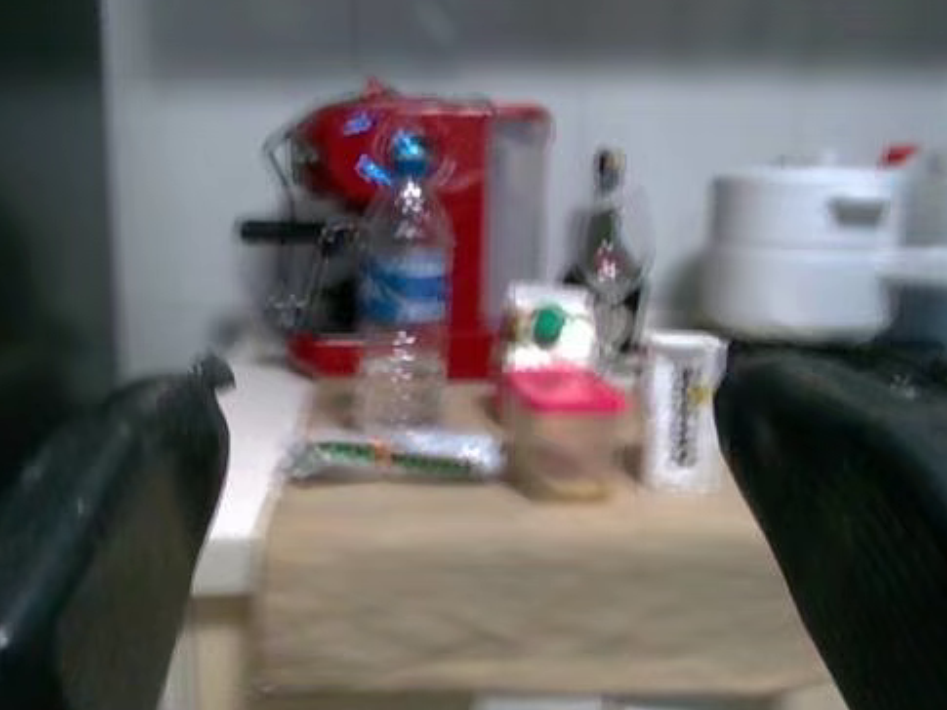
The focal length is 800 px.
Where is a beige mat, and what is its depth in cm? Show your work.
Pixel: (504, 593)
Edge pixels: (536, 504), (536, 691)
Span in the image = 691 − 504 = 187 px
True span ≈ 10.2 cm
Distance from the camera = focal length × true span / span in the image = 800 × 10.2 / 187 = 43.6 cm
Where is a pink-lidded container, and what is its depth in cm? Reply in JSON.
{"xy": [565, 426], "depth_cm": 46.9}
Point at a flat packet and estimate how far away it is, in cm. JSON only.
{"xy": [397, 459], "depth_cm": 50.5}
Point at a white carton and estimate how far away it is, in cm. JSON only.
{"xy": [678, 410], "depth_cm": 49.5}
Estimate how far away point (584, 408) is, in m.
0.47
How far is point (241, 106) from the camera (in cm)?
93.8
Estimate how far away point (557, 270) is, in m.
1.00
